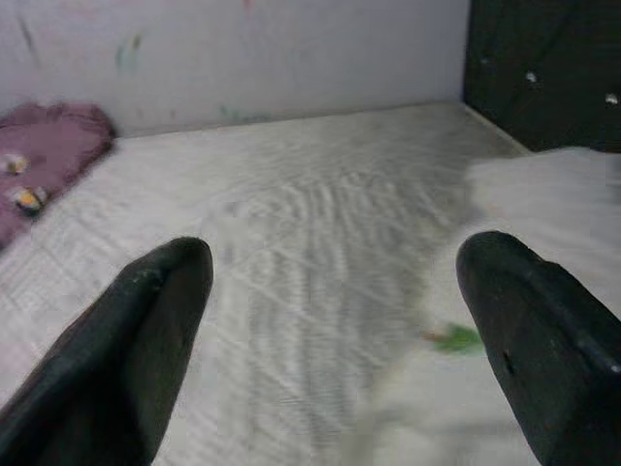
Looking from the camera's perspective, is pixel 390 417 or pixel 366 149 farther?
pixel 366 149

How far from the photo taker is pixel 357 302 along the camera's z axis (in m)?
0.59

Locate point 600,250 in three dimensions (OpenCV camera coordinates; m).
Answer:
(0.275, 0.016, 0.375)

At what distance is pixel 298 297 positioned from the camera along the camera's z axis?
1.989ft

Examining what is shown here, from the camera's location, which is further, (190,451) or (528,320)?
(190,451)

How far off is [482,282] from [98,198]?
107.1 cm

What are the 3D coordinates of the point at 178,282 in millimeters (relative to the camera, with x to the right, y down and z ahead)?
(-26, 9, 78)

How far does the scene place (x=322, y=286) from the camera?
62.3 centimetres

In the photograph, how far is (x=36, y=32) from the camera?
125.2 cm

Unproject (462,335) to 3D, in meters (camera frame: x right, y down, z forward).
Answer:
(0.134, 0.091, 0.353)

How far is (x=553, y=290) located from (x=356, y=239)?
25.91 inches

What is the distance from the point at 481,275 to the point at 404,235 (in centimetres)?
64.4

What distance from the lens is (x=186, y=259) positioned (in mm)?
84

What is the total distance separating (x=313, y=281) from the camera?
0.64m

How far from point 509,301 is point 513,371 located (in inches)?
0.56

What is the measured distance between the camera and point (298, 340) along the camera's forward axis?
0.54 meters

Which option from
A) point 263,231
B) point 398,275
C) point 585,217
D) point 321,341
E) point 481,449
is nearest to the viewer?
point 481,449

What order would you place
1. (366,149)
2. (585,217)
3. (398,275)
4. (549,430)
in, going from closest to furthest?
(549,430) < (585,217) < (398,275) < (366,149)

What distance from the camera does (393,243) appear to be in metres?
0.70

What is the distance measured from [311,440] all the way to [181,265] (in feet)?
1.31

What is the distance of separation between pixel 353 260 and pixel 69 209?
727 mm

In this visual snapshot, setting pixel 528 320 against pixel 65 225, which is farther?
pixel 65 225

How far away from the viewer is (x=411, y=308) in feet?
1.86
